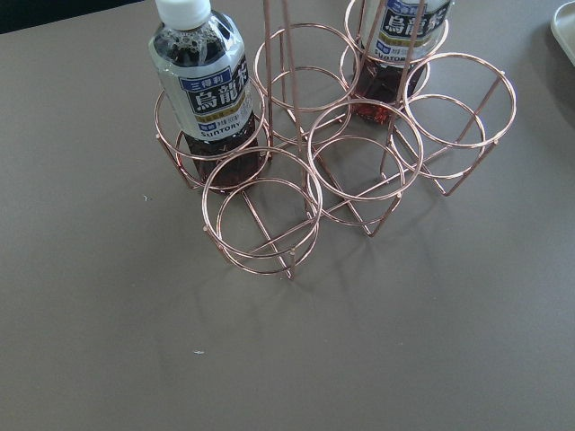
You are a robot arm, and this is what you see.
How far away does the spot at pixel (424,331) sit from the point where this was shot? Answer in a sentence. The distance from the camera to the spot at pixel (424,331) is 37.9 centimetres.
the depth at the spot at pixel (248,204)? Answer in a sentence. The z-distance from the camera to the spot at pixel (248,204) is 42.0 centimetres.
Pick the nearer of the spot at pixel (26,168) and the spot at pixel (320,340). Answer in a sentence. Out of the spot at pixel (26,168) and the spot at pixel (320,340), closest to the camera is the spot at pixel (320,340).
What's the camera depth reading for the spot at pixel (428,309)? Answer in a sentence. In camera coordinates, the spot at pixel (428,309) has a depth of 38.6 centimetres.
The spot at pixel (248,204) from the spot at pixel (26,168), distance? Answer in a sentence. Going straight from the spot at pixel (248,204) to the spot at pixel (26,168) covers 24.0 centimetres.
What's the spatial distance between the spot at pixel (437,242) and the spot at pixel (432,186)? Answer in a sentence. The straight-line distance between the spot at pixel (437,242) and the spot at pixel (432,186) is 6.0 centimetres.
